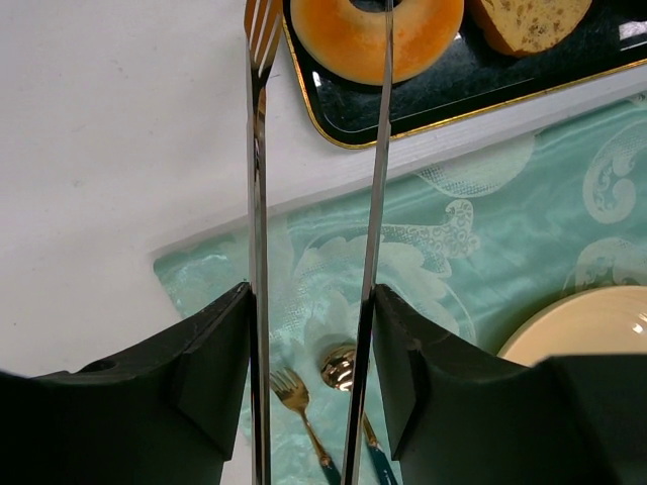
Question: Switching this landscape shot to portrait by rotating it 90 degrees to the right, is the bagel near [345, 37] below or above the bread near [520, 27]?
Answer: above

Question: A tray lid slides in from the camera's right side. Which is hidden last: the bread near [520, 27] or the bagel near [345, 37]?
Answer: the bagel

